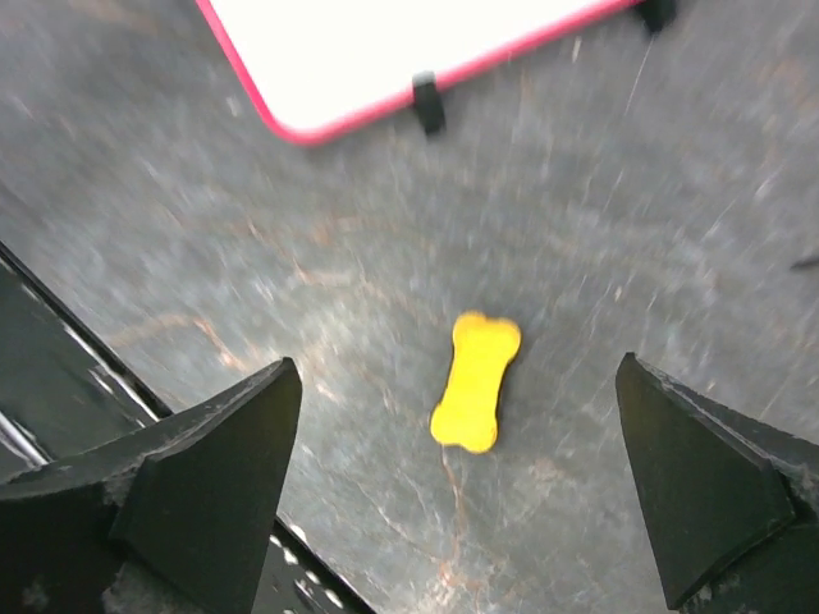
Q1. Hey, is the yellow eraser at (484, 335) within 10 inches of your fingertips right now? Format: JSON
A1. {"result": true}

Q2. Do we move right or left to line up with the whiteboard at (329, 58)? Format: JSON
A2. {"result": "left"}

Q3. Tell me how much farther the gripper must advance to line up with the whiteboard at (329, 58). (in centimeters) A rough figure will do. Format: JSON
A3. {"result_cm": 22}

